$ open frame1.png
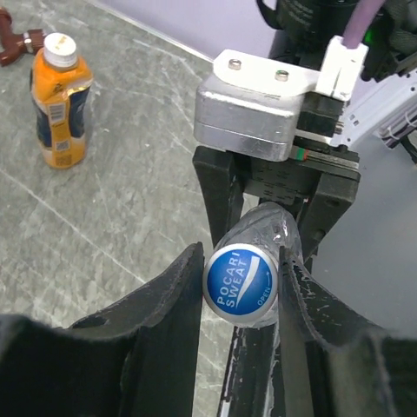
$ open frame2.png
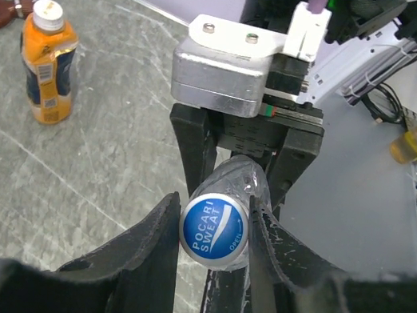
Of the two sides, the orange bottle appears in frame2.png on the left.
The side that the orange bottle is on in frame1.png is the left.
